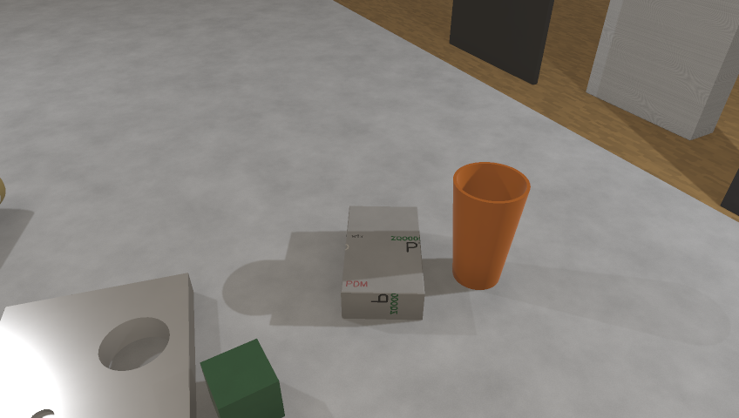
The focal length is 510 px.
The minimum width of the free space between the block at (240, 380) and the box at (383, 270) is 86 millimetres.
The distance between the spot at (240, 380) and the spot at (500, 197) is 284 millimetres.
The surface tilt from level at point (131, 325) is 89 deg.
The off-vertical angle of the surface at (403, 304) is 0 deg.
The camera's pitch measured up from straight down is 54 deg.
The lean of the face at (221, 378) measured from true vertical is 90 deg.
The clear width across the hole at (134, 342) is 55 millimetres.
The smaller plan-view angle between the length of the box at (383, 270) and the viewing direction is 1 deg.
